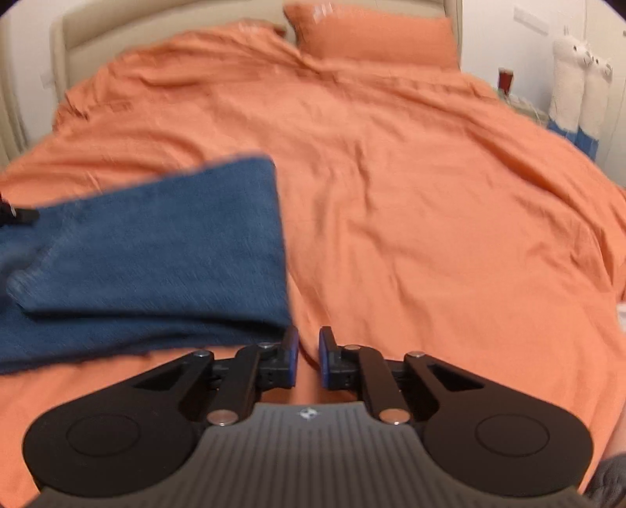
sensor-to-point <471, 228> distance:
242 millimetres
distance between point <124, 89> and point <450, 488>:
1024 millimetres
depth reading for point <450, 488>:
34 millimetres
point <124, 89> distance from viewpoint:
641 millimetres
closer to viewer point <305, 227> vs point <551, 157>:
point <305, 227>
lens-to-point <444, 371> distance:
77 millimetres
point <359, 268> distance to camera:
214 millimetres
